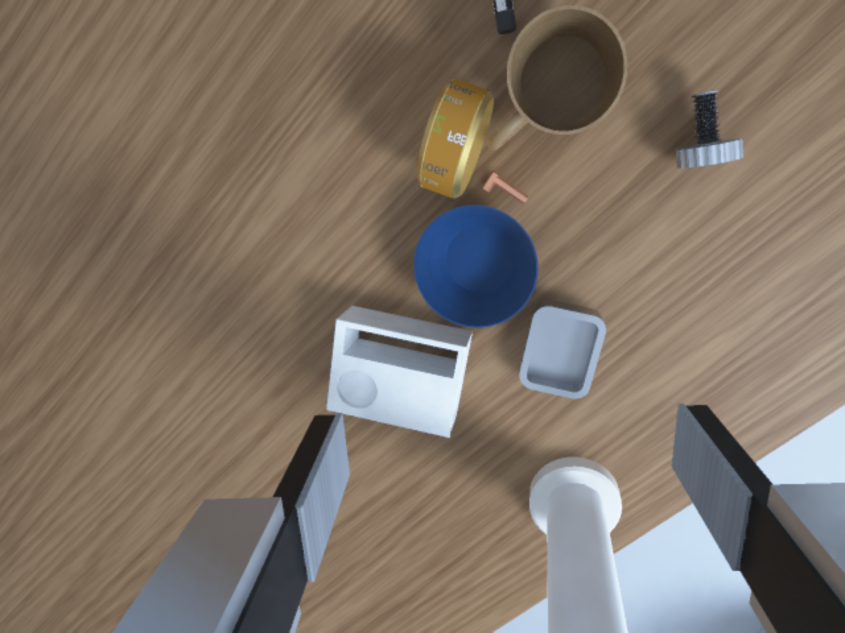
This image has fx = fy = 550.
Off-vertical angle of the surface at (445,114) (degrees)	67
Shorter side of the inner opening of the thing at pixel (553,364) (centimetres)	5
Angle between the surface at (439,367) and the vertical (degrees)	0
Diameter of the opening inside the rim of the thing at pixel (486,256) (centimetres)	10
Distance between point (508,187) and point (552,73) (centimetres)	10
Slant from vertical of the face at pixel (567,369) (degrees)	90
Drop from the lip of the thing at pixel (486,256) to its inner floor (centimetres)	4
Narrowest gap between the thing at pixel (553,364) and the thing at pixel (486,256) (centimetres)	2
